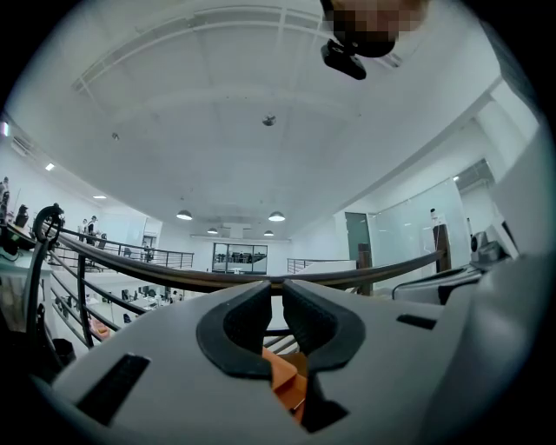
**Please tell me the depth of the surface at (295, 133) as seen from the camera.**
Approx. 228.6 cm.

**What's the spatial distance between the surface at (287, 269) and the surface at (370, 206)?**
Approx. 486.8 cm.

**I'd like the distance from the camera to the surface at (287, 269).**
Approx. 659.0 cm.

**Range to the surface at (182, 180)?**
Approx. 329.4 cm.

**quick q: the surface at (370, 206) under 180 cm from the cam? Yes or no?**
No.

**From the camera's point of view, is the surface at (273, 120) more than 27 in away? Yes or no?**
Yes.

